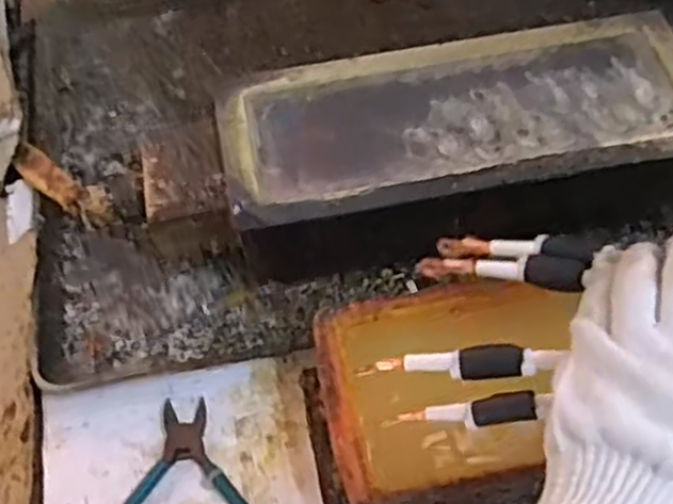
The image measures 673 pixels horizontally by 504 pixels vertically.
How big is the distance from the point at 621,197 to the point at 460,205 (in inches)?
4.52

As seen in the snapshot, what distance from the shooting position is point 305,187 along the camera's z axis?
546 mm

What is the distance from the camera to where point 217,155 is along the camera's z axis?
58.1 centimetres

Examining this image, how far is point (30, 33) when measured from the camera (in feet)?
2.558

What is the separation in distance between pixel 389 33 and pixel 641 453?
1.654 feet

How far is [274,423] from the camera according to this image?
0.542 m

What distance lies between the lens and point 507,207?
55.6cm

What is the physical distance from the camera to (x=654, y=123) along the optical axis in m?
0.562

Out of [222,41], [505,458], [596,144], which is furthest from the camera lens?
[222,41]

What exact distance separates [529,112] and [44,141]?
0.389m

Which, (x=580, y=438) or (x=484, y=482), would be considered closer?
(x=580, y=438)

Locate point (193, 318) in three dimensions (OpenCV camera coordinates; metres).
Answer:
(-0.101, 0.047, 0.589)

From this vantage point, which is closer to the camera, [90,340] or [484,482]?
[484,482]

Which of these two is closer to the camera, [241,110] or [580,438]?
[580,438]

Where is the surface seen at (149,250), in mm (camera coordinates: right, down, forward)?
(-139, 0, 623)

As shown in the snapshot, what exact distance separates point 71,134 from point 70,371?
0.222m

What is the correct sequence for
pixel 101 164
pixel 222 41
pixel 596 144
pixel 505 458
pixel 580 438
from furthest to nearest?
pixel 222 41 > pixel 101 164 > pixel 596 144 > pixel 505 458 > pixel 580 438

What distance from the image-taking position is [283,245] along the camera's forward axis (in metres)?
0.547

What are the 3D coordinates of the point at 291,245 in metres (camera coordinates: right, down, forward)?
(-0.029, -0.004, 0.549)

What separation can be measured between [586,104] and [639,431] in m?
0.304

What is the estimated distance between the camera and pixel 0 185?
0.654m

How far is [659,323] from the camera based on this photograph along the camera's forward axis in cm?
35.6

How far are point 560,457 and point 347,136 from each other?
0.293 metres
